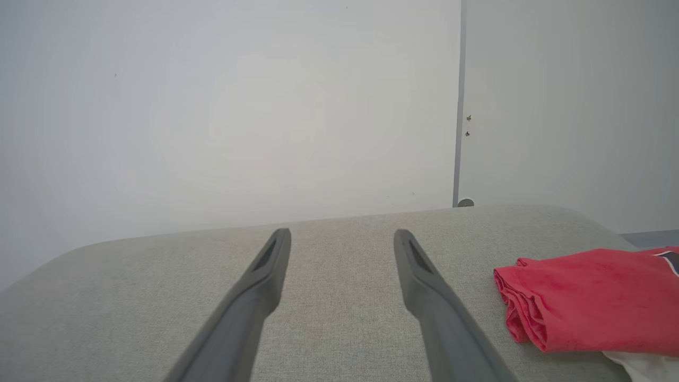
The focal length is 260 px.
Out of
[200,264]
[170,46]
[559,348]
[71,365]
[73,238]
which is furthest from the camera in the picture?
[73,238]

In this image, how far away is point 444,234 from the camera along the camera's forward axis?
382mm

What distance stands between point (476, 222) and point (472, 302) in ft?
0.57

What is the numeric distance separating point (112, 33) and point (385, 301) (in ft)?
2.56

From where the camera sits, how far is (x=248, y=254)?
0.41 metres

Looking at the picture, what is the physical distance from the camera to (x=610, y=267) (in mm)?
226

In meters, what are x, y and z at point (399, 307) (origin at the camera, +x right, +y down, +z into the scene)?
(0.060, 0.101, 0.267)

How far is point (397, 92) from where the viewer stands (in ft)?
1.86

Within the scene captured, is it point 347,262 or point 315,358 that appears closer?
point 315,358

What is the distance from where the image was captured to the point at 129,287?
379mm

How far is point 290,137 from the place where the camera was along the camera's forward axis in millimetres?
626

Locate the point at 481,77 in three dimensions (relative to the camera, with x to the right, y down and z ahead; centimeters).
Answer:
(29.6, -27.6, 54.6)

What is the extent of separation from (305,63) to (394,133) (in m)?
0.25

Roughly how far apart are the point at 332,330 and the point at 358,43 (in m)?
0.54

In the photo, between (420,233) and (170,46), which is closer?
(420,233)

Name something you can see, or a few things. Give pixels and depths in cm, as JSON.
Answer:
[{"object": "garment", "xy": [588, 296], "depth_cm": 21.3}]

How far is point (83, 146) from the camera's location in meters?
0.68

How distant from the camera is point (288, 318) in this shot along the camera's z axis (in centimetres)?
27.6
